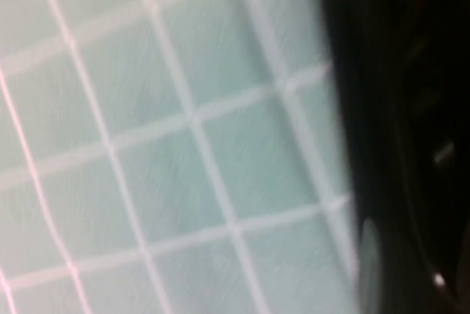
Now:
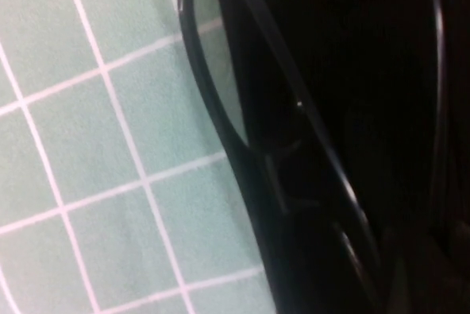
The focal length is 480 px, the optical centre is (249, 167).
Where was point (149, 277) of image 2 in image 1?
[198, 213]
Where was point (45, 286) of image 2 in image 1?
[91, 219]
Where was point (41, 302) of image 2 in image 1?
[86, 236]
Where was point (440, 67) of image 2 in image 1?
out of view
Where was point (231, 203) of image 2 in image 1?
[289, 133]
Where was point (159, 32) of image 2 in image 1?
out of view
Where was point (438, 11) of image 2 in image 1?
out of view
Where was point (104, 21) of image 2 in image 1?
out of view
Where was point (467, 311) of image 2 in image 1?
on the gripper
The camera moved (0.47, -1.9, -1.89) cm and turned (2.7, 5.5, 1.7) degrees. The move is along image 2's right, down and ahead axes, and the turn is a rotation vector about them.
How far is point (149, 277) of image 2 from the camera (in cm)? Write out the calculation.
Same point in image 1: (198, 213)
Lens distortion: small
With the camera's turn undone = (198, 213) rotated by (-2.7, -5.5, -1.7) degrees = (152, 239)
Parallax in y = 239 − 277 = -38 px
Pixels from centre = 239 − 167 = 72 px
Depth = (focal length × move down − pixels from centre × move ahead) / parallax = (480 × (-1.9) − 72 × (-1.89)) / (-38) = (-912 − (-136.08)) / (-38) = -775.92 / (-38) = 20.4 cm
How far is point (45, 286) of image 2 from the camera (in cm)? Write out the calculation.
Same point in image 1: (91, 219)
Lens distortion: small
With the camera's turn undone = (91, 219) rotated by (-2.7, -5.5, -1.7) degrees = (39, 250)
Parallax in y = 250 − 286 = -36 px
Pixels from centre = 250 − 167 = 83 px
Depth = (focal length × move down − pixels from centre × move ahead) / parallax = (480 × (-1.9) − 83 × (-1.89)) / (-36) = (-912 − (-156.87)) / (-36) = -755.13 / (-36) = 21.0 cm
